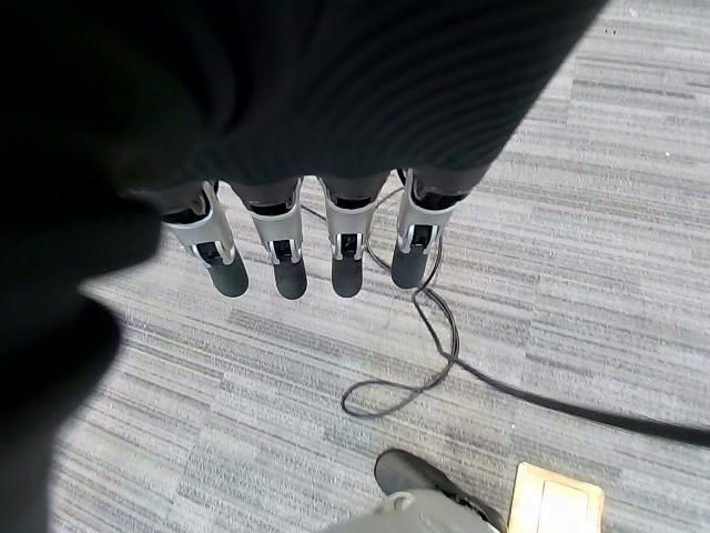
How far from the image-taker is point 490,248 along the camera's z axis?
600mm

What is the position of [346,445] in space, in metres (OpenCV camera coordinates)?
(0.016, 0.270, 0.587)

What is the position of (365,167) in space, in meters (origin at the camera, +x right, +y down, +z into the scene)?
(0.006, -0.026, 0.078)

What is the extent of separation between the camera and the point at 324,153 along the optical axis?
7.3 centimetres

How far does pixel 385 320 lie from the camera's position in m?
0.61

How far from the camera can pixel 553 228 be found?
589 millimetres

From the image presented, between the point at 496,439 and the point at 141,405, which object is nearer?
the point at 496,439

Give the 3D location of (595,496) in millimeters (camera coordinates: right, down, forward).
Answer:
(335, 276, 453)

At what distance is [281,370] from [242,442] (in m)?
0.14

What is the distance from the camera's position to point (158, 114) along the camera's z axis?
5.2 cm

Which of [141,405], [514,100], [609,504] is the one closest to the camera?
[514,100]

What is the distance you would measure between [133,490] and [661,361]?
3.011 feet

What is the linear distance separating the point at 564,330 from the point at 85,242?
0.64m

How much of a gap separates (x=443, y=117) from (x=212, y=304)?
0.68m

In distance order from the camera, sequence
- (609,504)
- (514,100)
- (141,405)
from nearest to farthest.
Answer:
(514,100), (609,504), (141,405)

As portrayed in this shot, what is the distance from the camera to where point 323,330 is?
62.9 centimetres

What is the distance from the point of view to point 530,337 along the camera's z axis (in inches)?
22.13

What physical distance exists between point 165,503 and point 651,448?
0.79 meters

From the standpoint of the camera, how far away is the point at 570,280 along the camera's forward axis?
22.36 inches

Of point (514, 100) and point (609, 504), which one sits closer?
point (514, 100)

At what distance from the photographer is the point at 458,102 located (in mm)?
63

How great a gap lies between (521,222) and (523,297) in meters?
0.13

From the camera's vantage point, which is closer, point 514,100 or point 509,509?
point 514,100
